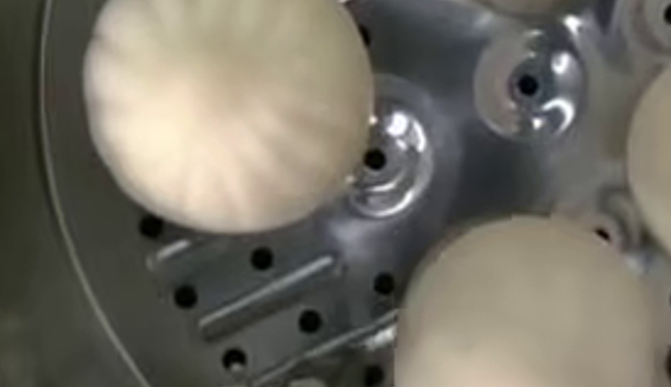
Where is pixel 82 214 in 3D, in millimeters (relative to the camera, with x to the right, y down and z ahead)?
(-71, 6, 246)

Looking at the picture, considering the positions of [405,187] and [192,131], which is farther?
[405,187]

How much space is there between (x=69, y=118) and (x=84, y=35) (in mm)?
24

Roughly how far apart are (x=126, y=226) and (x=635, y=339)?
0.501 ft

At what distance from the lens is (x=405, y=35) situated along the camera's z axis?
24.2cm

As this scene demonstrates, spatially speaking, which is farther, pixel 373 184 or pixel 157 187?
pixel 373 184

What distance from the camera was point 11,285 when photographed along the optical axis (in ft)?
0.69

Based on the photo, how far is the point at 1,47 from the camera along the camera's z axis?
226mm

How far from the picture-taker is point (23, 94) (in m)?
0.24

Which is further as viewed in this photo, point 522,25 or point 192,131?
point 522,25

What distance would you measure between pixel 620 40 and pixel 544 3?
2.6 cm

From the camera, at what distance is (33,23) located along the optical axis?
23.9 cm

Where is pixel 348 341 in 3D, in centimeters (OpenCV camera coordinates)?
(0.5, 4.5, 24.7)

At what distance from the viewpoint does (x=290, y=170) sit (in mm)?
208

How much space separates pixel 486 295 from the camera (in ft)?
0.76

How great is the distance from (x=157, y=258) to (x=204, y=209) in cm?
4.5

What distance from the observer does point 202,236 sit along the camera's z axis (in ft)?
0.82

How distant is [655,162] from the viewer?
21.4 cm

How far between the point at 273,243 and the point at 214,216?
0.124 feet

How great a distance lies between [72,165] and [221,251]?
0.159 feet

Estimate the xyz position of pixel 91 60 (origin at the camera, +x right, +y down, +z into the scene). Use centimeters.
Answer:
(-5.8, -3.3, 21.0)
